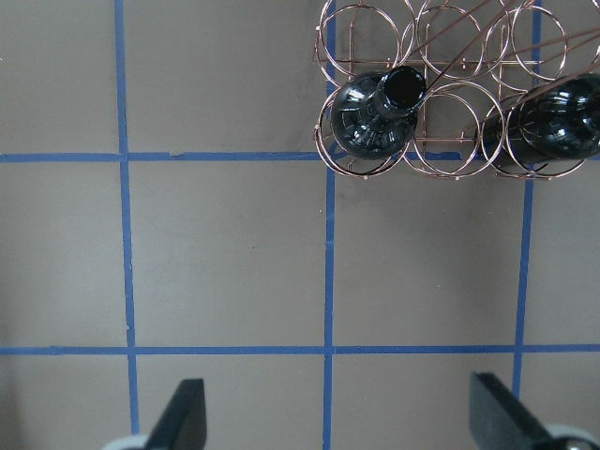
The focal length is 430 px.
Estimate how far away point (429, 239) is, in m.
0.525
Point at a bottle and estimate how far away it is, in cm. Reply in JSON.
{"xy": [376, 105], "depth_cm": 28.8}
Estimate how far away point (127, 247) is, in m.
0.524
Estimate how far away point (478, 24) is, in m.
0.496
